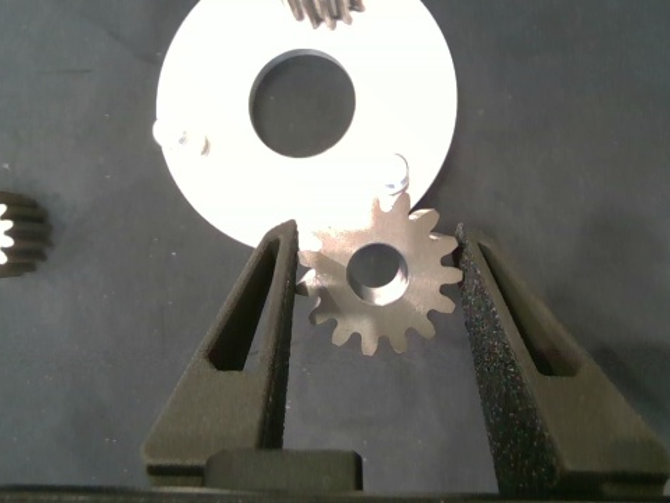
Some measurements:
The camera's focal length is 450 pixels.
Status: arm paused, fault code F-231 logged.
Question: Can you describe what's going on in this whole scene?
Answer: Two dark gripper fingers reach in from the bottom of the view, with a metal toothed gear between them. Behind it is a bright white disc with a round hole in the middle, lying on a dark surface. Parts of other toothed metal pieces show at the top and left edges.

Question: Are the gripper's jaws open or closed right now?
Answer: Open, around a gear

Question: What's the range from the camera to point (505, 214) (mm)? A rough figure will do. Use a full sentence.
Answer: The distance from the camera to point (505, 214) comes out to 202 millimeters.

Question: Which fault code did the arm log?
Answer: The arm logged fault code F-231.

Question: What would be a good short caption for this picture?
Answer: Metal gear between gripper fingers

Question: please estimate depth for point (579, 294)
(in mm) A rough figure will do. Use a full sentence.
Answer: The distance from the camera to point (579, 294) is 199 millimeters.

